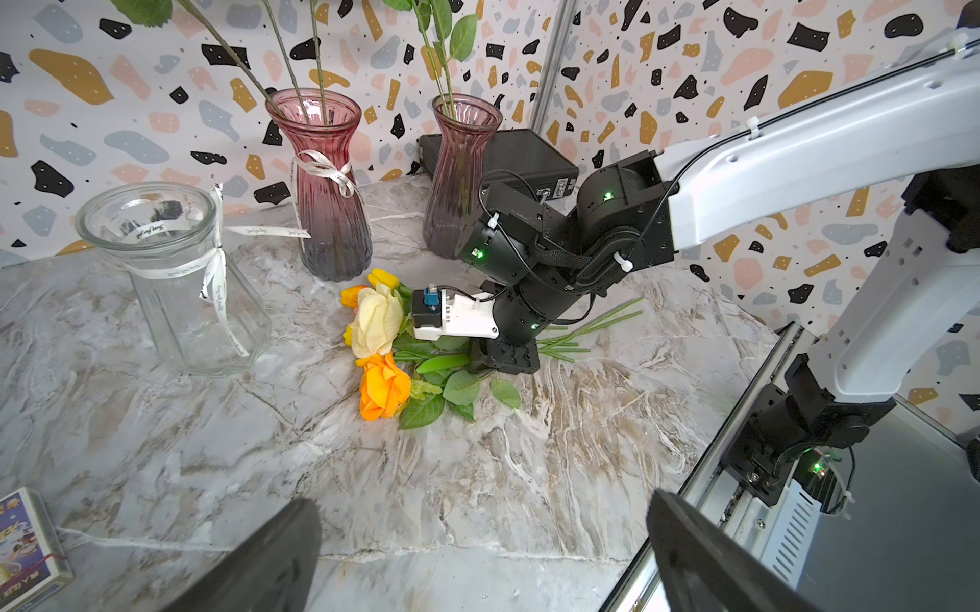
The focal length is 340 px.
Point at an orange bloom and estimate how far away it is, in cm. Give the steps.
Position in the image: (386, 383)
Opposite edges: (361, 388), (411, 383)
Span in the image = √((411 − 361)² + (388 − 383)²) = 50 px
Real span ≈ 5.4 cm
Distance from the camera = focal length × real span / span in the image = 340 × 5.4 / 50 = 36.7 cm
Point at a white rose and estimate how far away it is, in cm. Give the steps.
Position in the image: (379, 315)
Opposite edges: (370, 354), (384, 285)
Span in the image = √((384 − 370)² + (354 − 285)²) = 70 px
Real span ≈ 8.3 cm
Distance from the camera = focal length × real span / span in the image = 340 × 8.3 / 70 = 40.3 cm
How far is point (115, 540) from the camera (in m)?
0.293
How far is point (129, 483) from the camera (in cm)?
31.9
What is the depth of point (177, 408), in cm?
36.5
